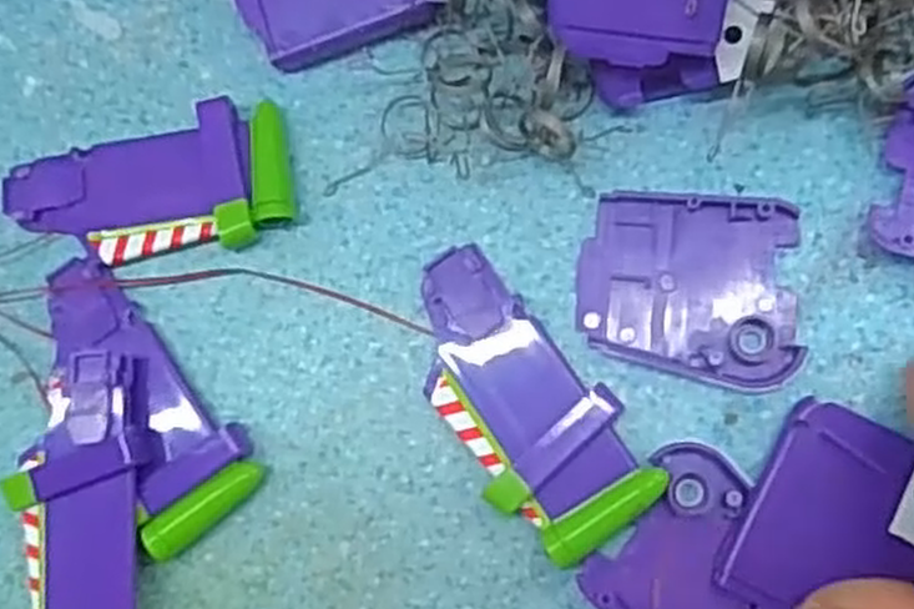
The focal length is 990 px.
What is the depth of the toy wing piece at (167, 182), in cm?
30.0
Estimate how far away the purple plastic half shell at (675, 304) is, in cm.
28.0
